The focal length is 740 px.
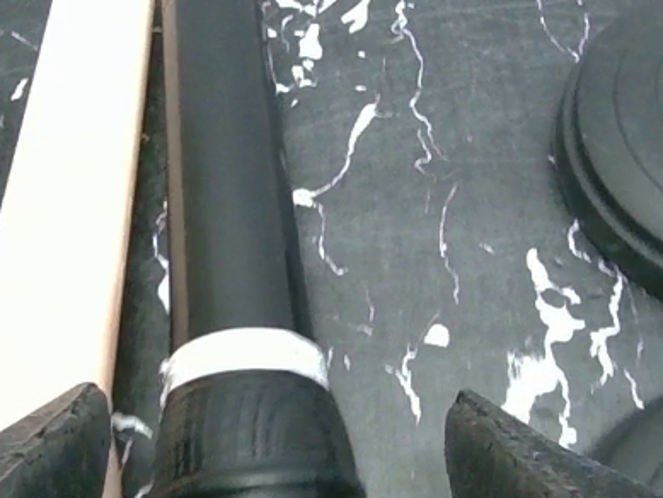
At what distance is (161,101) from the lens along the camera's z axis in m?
0.238

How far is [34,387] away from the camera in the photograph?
6.05 inches

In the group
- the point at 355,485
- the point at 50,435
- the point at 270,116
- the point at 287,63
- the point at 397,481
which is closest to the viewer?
the point at 50,435

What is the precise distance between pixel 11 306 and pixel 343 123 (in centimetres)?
11.3

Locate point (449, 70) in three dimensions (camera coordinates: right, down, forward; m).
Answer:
(0.036, -0.055, 0.237)

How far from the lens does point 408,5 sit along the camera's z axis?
253mm

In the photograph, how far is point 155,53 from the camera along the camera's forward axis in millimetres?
247

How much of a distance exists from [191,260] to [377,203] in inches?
2.57

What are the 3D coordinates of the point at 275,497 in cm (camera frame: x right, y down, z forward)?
(-1.1, 4.7, 13.6)

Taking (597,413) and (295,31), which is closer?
(597,413)

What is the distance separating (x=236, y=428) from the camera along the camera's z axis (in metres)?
0.142

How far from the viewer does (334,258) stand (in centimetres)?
20.6

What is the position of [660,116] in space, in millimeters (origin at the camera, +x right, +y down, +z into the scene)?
(86, -34, 202)

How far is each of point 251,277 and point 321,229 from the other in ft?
0.154

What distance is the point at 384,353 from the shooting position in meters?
0.191

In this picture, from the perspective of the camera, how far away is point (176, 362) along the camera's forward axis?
0.507ft

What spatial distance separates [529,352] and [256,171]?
0.272ft

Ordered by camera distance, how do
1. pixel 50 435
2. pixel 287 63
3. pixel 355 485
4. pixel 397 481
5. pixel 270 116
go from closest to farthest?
pixel 50 435, pixel 355 485, pixel 397 481, pixel 270 116, pixel 287 63

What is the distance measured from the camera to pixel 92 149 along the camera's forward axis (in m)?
0.194

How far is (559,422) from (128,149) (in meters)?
0.132

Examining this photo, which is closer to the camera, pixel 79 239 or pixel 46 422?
pixel 46 422

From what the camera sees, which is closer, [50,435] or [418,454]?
[50,435]

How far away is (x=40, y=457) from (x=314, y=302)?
0.339 ft
